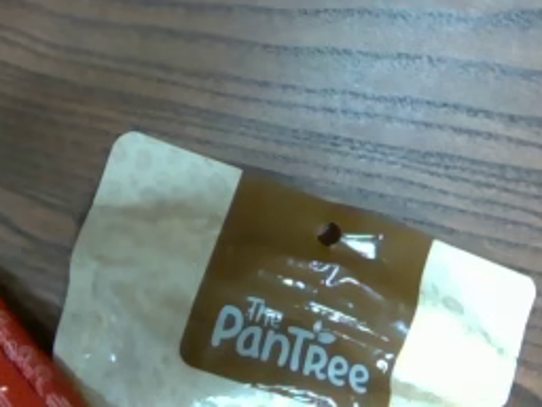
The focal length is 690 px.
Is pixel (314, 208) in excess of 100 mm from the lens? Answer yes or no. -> yes
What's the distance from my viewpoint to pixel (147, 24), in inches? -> 8.8 in
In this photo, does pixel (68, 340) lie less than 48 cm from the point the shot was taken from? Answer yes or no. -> yes
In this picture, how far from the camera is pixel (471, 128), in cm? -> 23.8 cm
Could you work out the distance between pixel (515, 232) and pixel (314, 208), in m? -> 0.073 m
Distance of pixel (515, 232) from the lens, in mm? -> 246 mm
